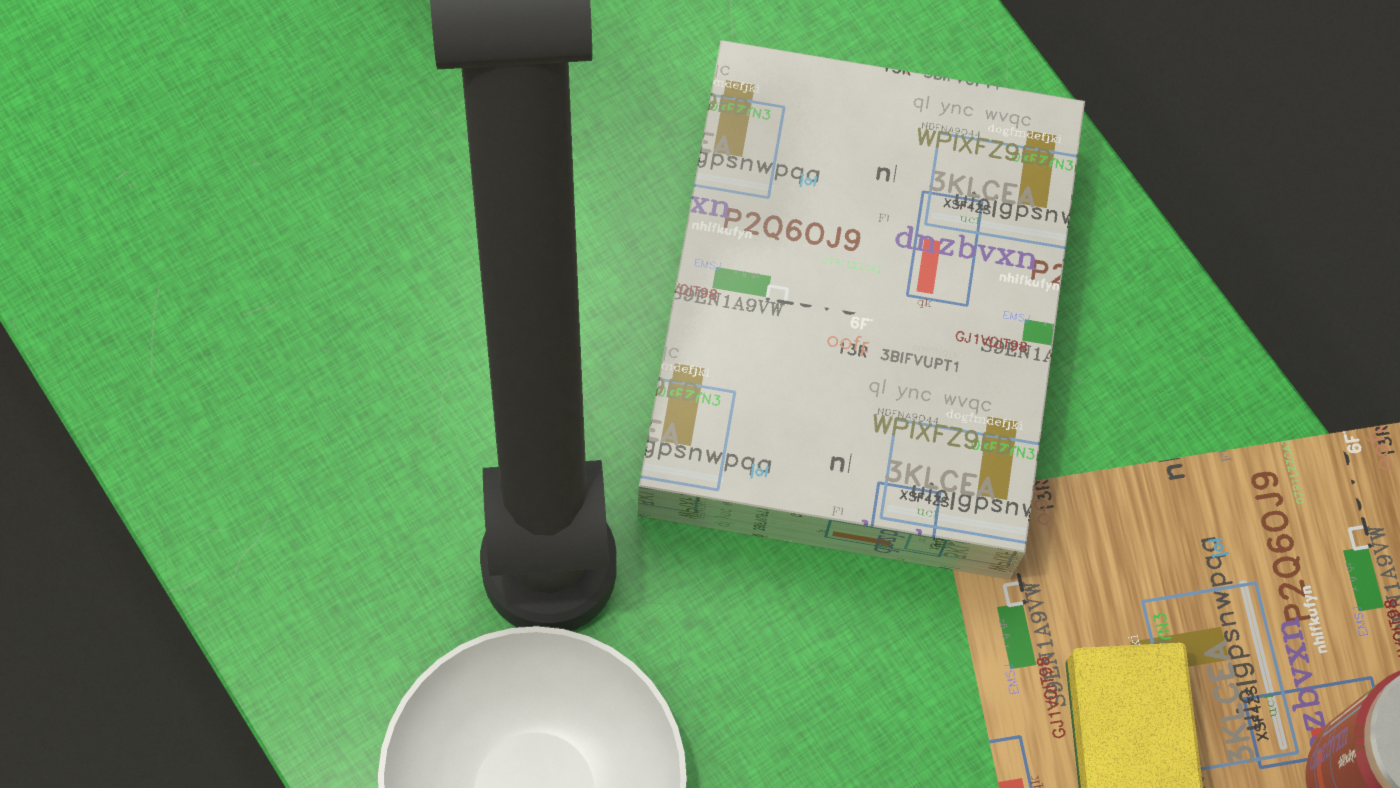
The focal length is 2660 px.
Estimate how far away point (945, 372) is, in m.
1.425
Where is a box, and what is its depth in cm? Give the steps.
Location: (864, 311)
Endpoints: (827, 547), (907, 71)
Size in the image = sqrt((907 - 827)**2 + (547 - 71)**2) = 483 px
Real size ~ 27.1 cm
Depth = focal length * real size / size in the image = 2660 * 27.1 / 483 = 149.2 cm
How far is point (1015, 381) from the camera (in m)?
1.425
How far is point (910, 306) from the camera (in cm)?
143.6
